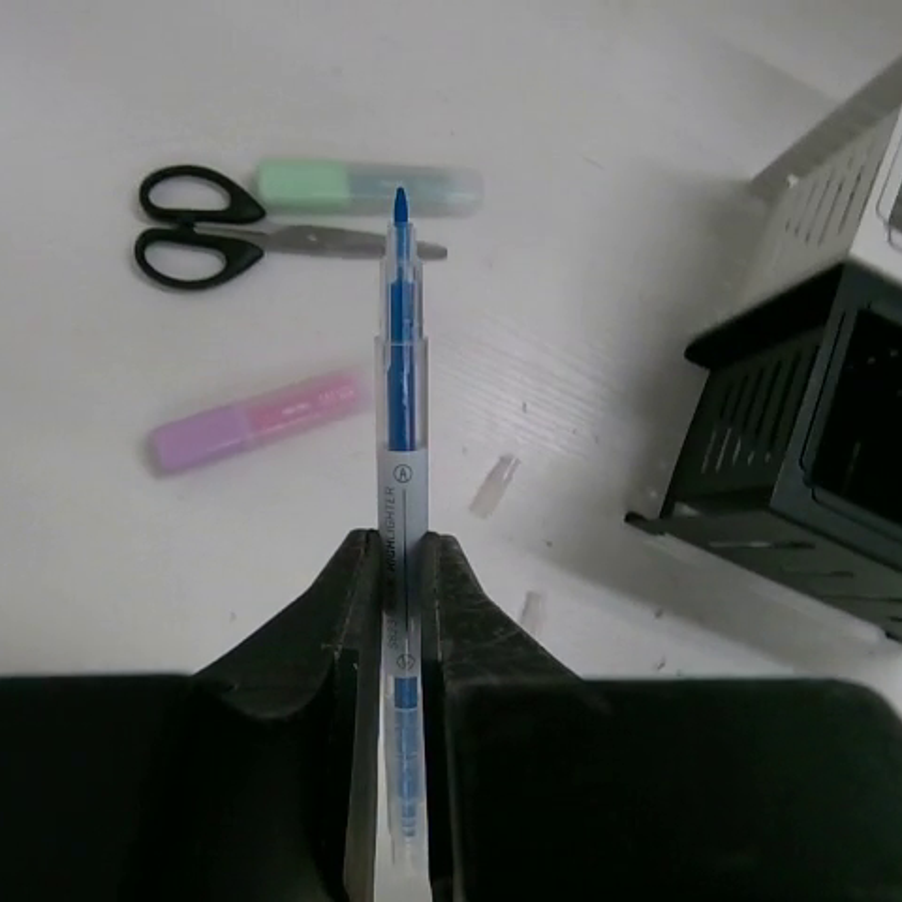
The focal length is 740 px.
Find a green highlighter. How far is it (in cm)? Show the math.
Pixel: (292, 186)
Edge pixels: (255, 184), (481, 195)
Size in pixels = sqrt((481 - 255)^2 + (195 - 184)^2) = 226 px
Real size ≈ 11.7 cm
Distance from the camera = focal length * real size / size in pixels = 740 * 11.7 / 226 = 38.3 cm
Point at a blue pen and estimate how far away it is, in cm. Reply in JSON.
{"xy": [401, 342], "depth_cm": 13.0}
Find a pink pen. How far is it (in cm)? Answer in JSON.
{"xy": [226, 431], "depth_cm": 35.0}
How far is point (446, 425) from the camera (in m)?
0.384
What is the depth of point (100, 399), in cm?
35.8
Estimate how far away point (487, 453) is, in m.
0.386
